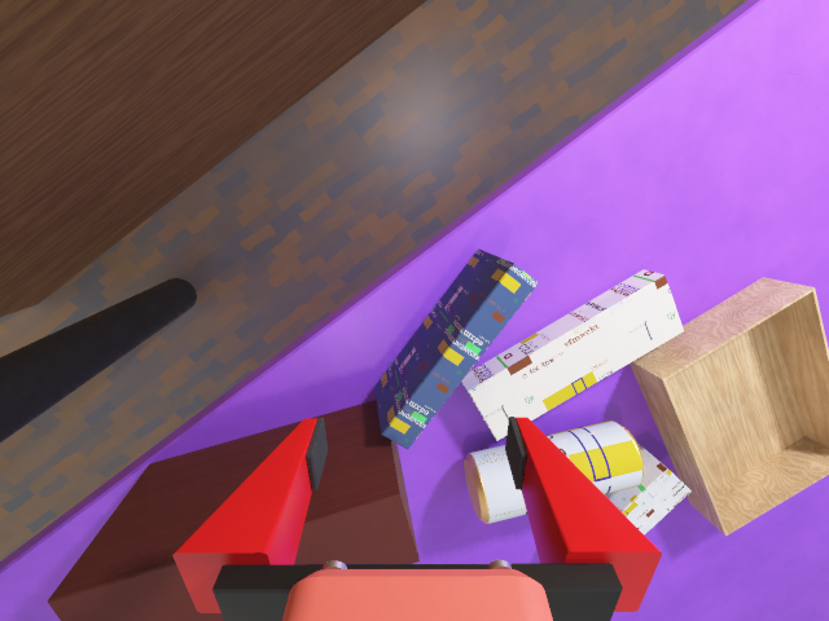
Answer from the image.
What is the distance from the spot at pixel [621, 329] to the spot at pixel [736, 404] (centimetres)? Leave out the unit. 17.4
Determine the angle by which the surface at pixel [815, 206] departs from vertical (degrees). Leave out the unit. 90
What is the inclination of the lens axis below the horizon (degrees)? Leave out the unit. 72
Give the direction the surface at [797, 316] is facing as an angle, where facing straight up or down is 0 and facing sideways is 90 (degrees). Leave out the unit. 90
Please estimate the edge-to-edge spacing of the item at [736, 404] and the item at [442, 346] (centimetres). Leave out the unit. 14.8
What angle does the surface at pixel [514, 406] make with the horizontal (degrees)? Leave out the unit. 0
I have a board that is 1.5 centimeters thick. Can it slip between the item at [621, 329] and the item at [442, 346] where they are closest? Yes
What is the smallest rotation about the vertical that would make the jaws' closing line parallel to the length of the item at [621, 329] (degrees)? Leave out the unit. 29
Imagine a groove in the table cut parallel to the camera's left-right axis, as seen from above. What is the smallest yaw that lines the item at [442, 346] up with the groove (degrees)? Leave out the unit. 53
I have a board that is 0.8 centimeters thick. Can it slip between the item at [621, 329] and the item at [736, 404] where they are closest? Yes
